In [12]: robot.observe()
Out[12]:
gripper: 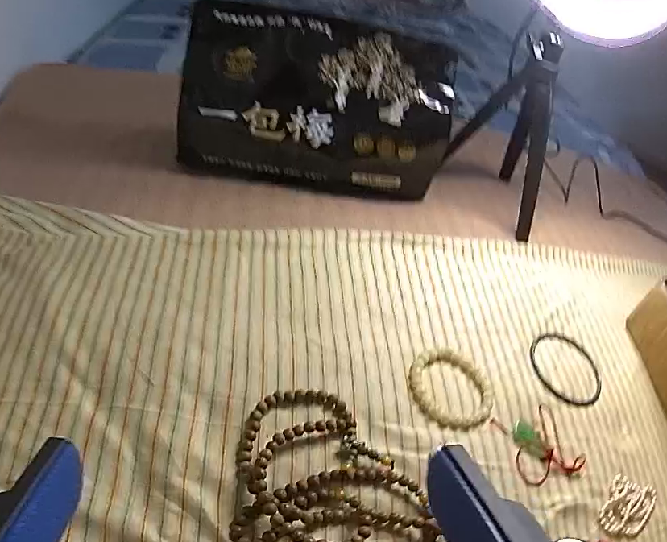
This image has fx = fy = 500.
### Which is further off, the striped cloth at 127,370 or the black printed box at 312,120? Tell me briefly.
That would be the black printed box.

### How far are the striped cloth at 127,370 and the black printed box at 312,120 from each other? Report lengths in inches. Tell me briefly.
Estimated: 10 inches.

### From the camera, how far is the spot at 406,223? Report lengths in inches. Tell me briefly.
17 inches, roughly.

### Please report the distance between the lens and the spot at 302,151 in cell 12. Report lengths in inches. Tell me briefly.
Maybe 16 inches.

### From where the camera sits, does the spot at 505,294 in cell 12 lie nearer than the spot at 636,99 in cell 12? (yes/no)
yes

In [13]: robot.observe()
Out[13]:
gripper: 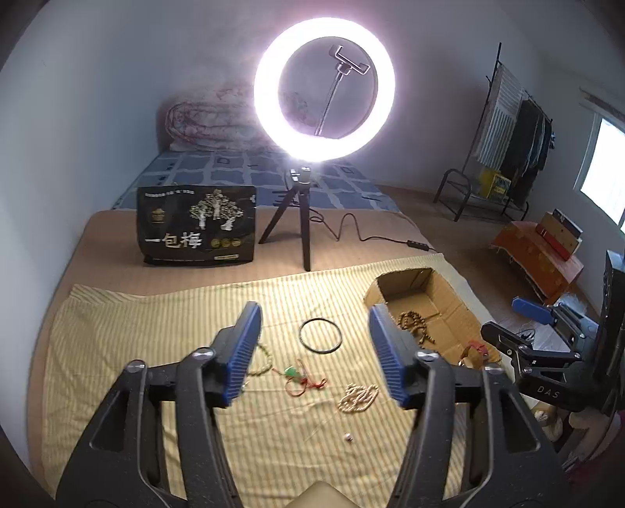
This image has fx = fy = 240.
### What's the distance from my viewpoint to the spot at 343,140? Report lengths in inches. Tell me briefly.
The spot at 343,140 sits about 16 inches away.

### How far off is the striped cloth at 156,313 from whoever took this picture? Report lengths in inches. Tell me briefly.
13 inches from the camera.

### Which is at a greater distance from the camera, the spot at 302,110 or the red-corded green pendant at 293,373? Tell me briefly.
Looks like the spot at 302,110.

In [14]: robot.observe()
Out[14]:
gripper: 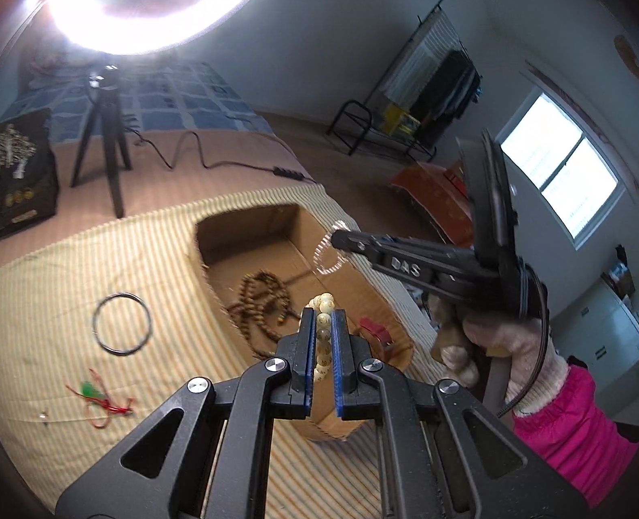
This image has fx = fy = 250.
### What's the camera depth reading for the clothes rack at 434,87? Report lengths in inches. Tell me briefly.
About 64 inches from the camera.

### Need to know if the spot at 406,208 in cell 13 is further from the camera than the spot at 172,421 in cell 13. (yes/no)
yes

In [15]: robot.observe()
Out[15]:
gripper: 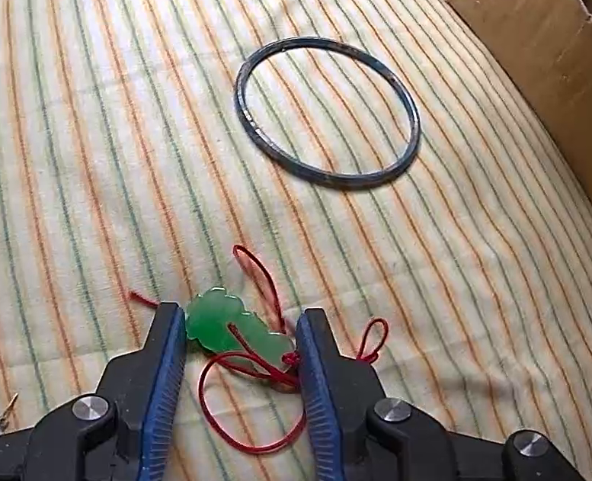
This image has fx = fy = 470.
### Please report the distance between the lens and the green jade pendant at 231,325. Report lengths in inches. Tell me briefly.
Approximately 5 inches.

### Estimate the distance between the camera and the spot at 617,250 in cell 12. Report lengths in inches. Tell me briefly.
About 21 inches.

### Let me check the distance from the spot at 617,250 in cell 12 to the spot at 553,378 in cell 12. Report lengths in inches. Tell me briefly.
Close to 11 inches.

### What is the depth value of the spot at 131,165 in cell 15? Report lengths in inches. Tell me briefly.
Approximately 5 inches.

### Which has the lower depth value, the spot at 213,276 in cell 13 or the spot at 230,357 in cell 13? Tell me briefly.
The closer one is the spot at 230,357 in cell 13.

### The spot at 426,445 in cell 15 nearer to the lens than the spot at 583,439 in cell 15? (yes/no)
yes

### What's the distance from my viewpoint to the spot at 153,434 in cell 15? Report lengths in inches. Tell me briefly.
I'd say 3 inches.

